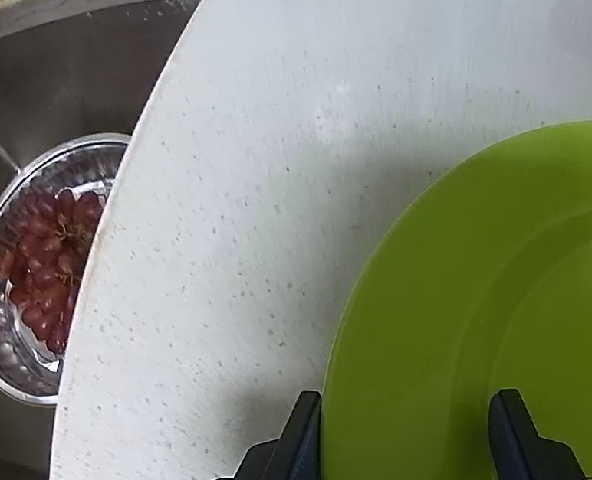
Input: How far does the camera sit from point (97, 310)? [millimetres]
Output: 160 mm.
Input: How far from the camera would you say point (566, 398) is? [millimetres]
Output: 108 mm.
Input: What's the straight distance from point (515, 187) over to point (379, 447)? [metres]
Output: 0.083 m.
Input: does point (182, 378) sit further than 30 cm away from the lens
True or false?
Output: False.
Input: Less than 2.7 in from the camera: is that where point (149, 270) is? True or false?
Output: False.
